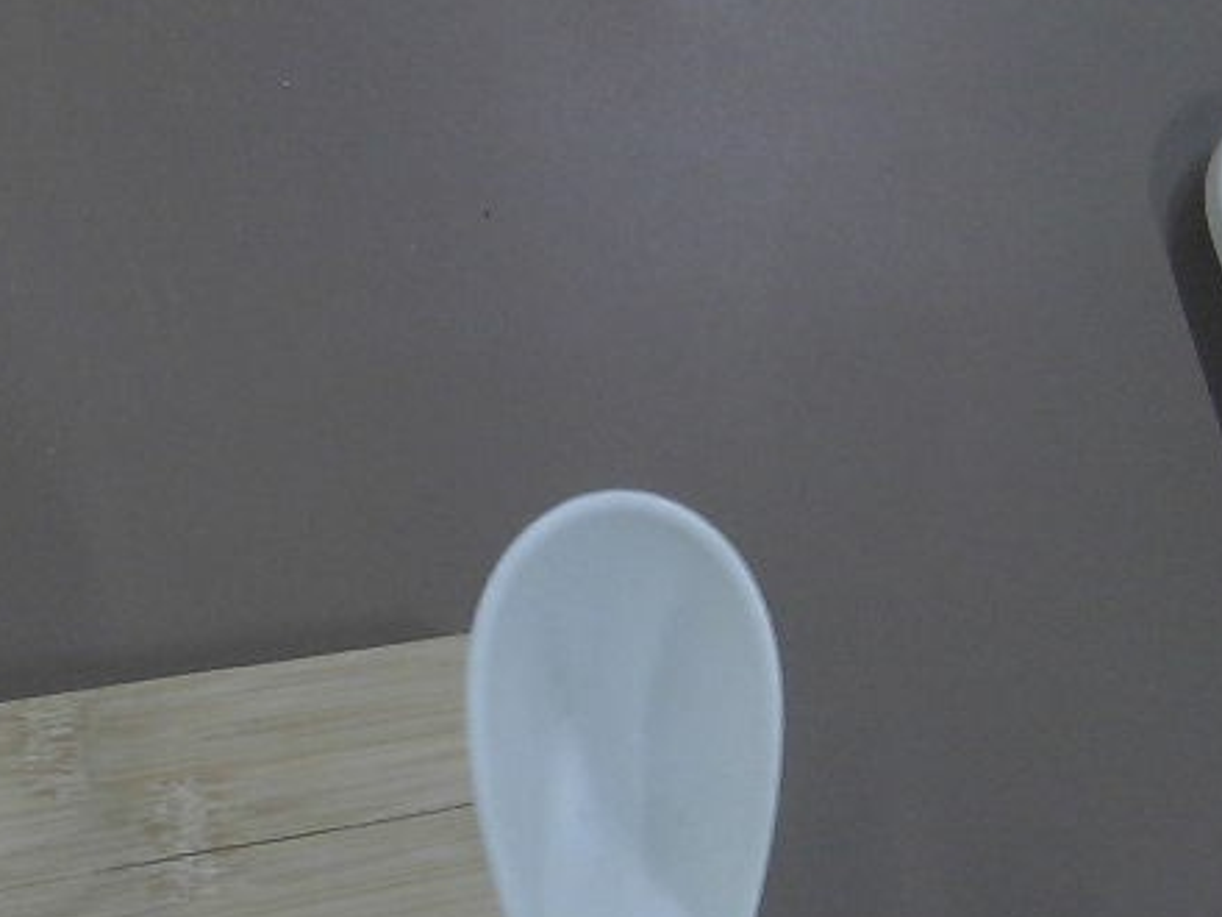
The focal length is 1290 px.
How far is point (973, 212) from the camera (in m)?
0.324
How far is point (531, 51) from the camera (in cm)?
30.7
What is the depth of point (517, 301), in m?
0.293
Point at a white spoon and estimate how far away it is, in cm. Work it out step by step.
Position in the image: (629, 718)
Opposite edges: (492, 868), (762, 868)
Size in pixels = 762 - 492 = 270 px
Real size ≈ 3.6 cm
Depth = focal length · real size / size in pixels = 1290 · 3.6 / 270 = 17.2 cm
